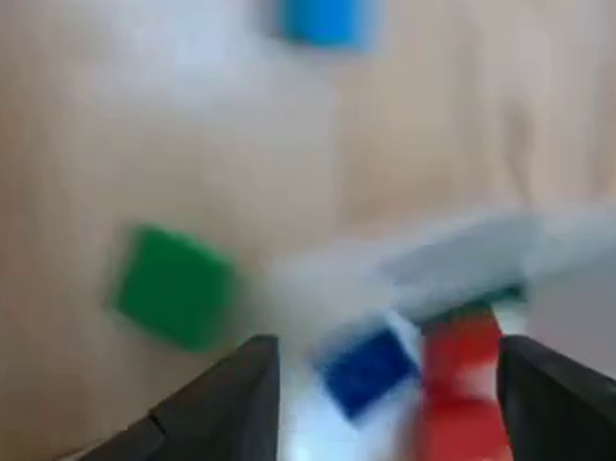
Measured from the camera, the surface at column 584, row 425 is 7.5 centimeters away.
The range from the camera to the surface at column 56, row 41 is 18.5 centimeters.
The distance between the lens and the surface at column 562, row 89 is 25.7 centimeters.
